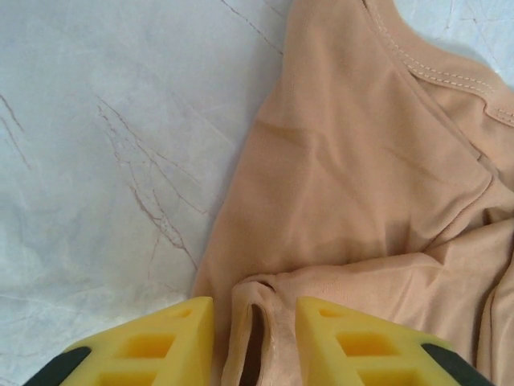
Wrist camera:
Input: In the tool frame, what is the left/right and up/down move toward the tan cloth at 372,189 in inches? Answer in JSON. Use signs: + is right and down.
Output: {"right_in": 1.7, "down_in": -0.9}
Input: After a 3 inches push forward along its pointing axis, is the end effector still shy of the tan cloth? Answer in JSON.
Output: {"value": false}
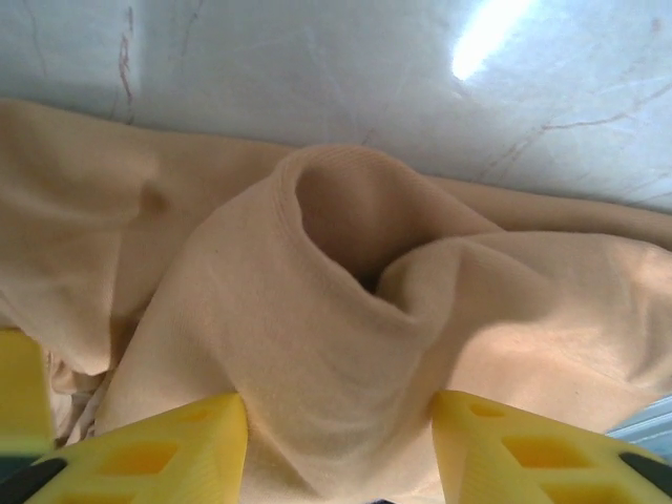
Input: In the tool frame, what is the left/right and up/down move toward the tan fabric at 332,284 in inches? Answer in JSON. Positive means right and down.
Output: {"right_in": 0.0, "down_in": -1.4}
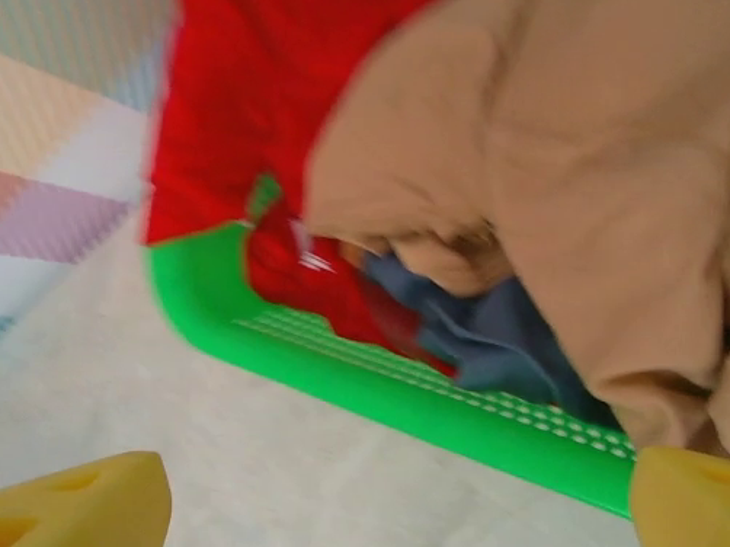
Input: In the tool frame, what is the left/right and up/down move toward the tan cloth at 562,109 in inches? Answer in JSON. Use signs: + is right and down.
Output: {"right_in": 2.3, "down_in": -1.3}
